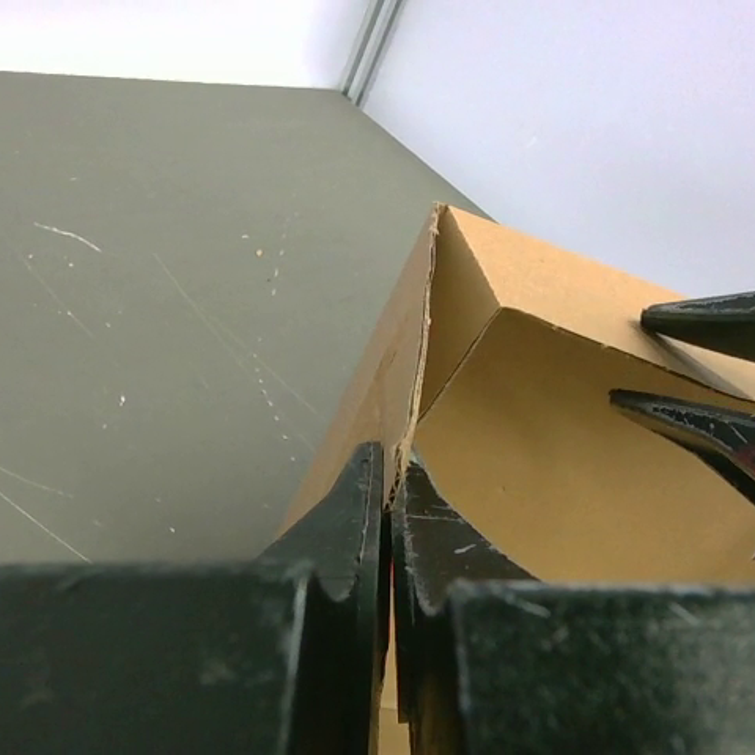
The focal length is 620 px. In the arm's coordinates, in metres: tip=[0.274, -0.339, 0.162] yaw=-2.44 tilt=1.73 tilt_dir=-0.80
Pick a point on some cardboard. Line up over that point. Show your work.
Cardboard: pixel (559, 456)
Going straight down, the gripper lands at: (387, 457)
Error right in the image ≈ 0.084 m
Error up in the image ≈ 0.060 m
Image right, in the arm's axes = (cos(yaw), sin(yaw)) = (cos(-2.44), sin(-2.44)) = (-0.764, -0.645)
Image up, in the arm's axes = (-sin(yaw), cos(yaw)) = (0.645, -0.764)
Move = error right * image right + error up * image up = 0.084 * (-0.764, -0.645) + 0.060 * (0.645, -0.764) = (-0.025, -0.100) m
New position = tip + move = (0.274, -0.339) + (-0.025, -0.100) = (0.249, -0.439) m
Distance to move = sqrt((-0.025)^2 + (-0.100)^2) = 0.103 m
Lined up already (within 0.02 m)? 0.103 >= 0.02, so no
